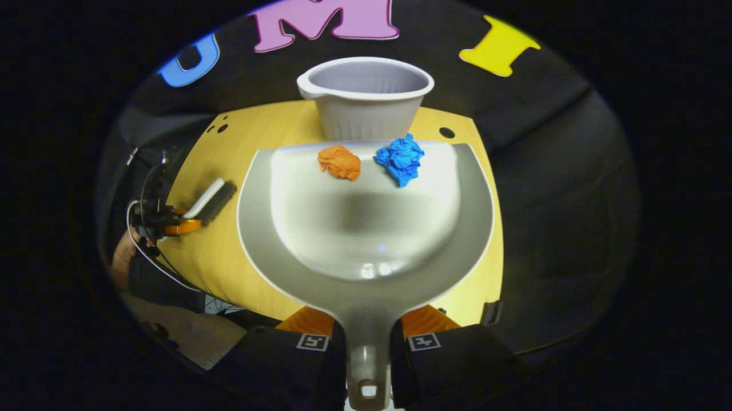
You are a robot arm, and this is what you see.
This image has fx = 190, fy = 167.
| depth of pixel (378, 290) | 13 cm |
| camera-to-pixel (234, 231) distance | 36 cm |
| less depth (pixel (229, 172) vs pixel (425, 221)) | pixel (425, 221) |
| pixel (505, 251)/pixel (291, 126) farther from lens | pixel (291, 126) |
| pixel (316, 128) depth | 47 cm |
